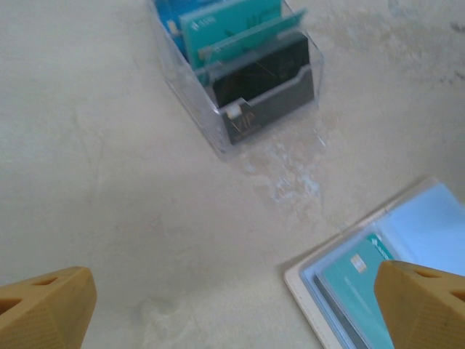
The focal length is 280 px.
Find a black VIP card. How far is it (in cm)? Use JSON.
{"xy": [281, 59], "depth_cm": 21.6}
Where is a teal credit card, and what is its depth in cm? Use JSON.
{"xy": [349, 276], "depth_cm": 19.9}
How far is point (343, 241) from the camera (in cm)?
21.6
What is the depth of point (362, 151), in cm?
24.8
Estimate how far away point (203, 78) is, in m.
0.202
